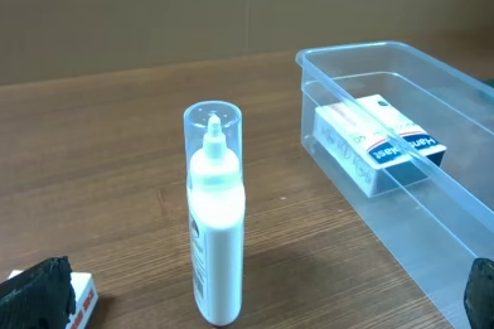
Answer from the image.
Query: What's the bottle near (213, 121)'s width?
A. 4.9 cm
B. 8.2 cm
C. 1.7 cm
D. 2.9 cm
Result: D.
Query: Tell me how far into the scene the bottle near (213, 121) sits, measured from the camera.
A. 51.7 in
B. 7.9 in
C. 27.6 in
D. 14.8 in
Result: B.
